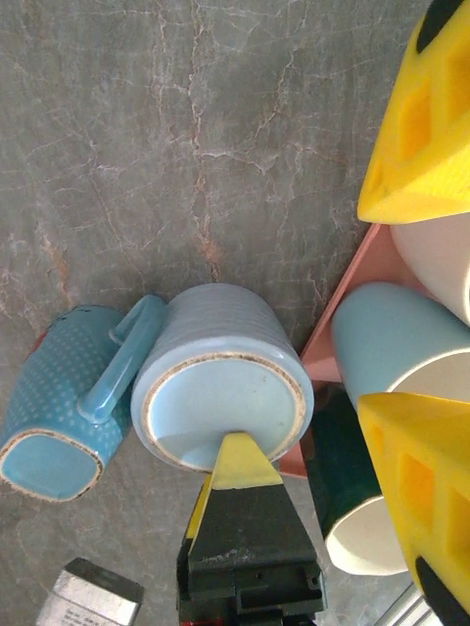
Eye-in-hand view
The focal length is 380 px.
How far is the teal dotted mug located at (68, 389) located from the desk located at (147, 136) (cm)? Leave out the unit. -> 14.9
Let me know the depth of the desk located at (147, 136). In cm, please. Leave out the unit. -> 22.0
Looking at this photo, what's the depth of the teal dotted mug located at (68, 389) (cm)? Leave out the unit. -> 20.1
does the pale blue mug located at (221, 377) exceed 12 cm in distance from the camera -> Yes
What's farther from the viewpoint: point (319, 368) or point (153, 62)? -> point (319, 368)
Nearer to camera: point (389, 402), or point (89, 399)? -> point (389, 402)
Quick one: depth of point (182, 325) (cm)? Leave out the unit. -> 21.0
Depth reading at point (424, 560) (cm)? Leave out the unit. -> 6.1
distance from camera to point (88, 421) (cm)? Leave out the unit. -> 19.6
